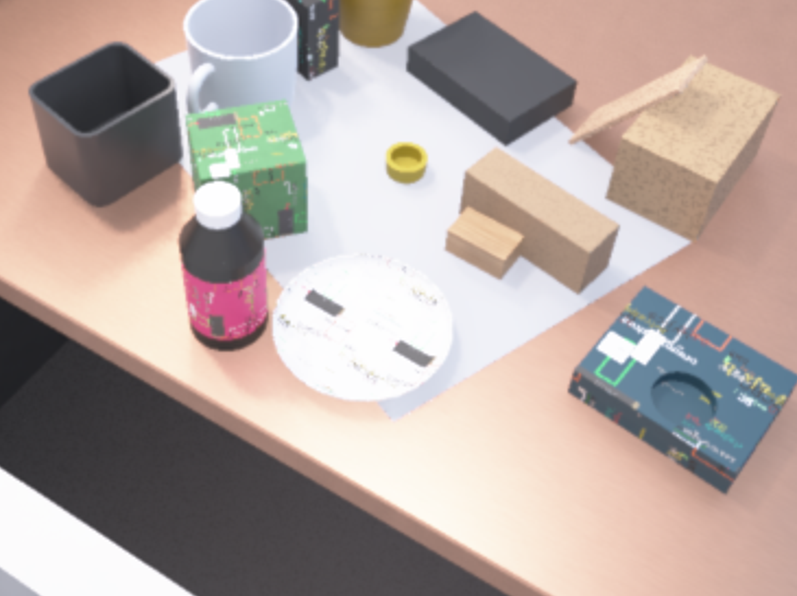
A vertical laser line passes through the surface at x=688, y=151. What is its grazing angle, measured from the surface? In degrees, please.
about 90 deg

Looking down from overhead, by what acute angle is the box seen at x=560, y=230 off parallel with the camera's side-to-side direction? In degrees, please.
about 42 deg

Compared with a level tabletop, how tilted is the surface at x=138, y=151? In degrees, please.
about 90 deg

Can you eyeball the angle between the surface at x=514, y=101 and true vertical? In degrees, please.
about 89 deg

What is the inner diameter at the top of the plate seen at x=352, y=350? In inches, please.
about 5.1 inches

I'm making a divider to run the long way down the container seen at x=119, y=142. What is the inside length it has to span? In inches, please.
about 3.5 inches

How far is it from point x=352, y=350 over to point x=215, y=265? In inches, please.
about 5.1 inches

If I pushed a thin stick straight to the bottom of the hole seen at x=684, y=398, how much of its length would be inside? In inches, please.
about 0.5 inches

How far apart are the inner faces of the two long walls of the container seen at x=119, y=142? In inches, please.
about 3.0 inches

